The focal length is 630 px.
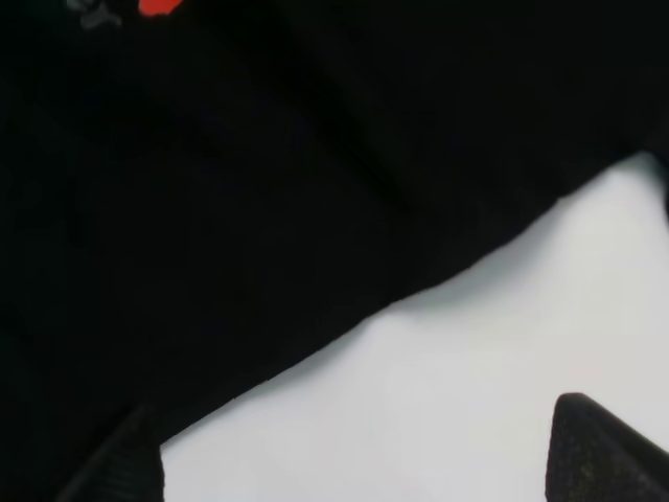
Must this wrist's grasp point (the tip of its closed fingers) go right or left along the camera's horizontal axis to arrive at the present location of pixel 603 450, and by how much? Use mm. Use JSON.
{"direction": "right", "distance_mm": 36}

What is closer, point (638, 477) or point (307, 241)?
point (638, 477)

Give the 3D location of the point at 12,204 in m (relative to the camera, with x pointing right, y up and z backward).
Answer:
(-0.106, 0.016, -0.211)

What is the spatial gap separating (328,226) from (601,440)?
131 mm

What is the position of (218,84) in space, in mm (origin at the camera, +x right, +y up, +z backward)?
(-37, 53, -202)

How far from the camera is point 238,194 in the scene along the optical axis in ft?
0.694

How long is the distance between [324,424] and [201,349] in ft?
0.169

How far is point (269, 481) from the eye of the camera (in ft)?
0.776

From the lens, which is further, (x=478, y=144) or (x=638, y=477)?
(x=478, y=144)

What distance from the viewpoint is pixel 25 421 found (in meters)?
0.229

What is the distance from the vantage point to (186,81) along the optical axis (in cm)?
20.1

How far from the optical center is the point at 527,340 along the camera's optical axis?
223mm

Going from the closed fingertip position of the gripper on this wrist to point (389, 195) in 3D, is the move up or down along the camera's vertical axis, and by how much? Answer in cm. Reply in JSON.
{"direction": "up", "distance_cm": 4.9}

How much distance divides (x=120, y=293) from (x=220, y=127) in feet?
0.218

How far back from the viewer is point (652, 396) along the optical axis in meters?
0.230

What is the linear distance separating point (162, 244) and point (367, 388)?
8.7 centimetres

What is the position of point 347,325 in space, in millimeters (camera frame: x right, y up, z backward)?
(4, -26, -222)

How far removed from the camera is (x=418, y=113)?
0.674 feet

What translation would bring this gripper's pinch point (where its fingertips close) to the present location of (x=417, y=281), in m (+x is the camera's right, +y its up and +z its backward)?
(0.025, 0.020, -0.098)

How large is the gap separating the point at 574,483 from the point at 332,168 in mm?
132

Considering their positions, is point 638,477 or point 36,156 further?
point 36,156

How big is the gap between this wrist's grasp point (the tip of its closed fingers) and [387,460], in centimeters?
12.4

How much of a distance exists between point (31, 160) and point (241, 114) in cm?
7.0

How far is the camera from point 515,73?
0.205 m

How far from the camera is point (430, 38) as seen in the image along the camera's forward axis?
201mm
